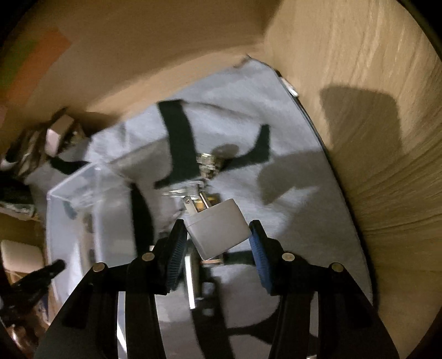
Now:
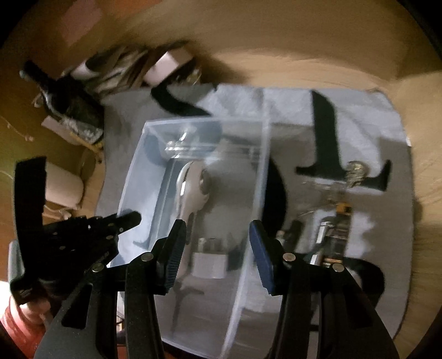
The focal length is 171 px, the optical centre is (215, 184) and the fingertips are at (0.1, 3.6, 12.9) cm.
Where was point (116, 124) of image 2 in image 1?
[41, 197]
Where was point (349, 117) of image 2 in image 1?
[205, 105]
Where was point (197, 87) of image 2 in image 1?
[79, 145]
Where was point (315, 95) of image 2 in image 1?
[162, 105]
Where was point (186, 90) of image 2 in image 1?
[71, 151]
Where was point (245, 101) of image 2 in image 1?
[112, 141]
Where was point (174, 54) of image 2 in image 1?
[54, 127]
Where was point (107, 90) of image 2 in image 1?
[24, 172]
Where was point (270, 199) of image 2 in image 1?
[138, 221]
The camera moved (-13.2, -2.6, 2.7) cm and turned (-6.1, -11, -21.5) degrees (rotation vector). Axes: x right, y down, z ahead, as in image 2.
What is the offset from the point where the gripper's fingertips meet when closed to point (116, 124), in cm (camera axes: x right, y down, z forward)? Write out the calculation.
Same point in image 1: (41, 197)
Lens distortion: too large to triangulate
Depth ≈ 25.1 cm
Right of the camera ≈ -17.5 cm
Down from the camera ≈ -10.5 cm
Offset = (right, down, depth) - fingertips = (-17.5, -10.5, 25.1) - (0.1, 3.6, 12.9) = (-17.6, -14.1, 12.2) cm
Would closing now pinch that exact spot? no
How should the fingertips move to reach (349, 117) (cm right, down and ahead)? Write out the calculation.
Same point in image 1: (205, 105)
Lens distortion: too large to triangulate
Depth ≈ 18.6 cm
Right of the camera ≈ 20.4 cm
Down from the camera ≈ -10.3 cm
Offset = (right, down, depth) - fingertips = (20.4, -10.3, 18.6) - (0.1, 3.6, 12.9) = (20.3, -13.9, 5.7) cm
Would closing now pinch that exact spot? no
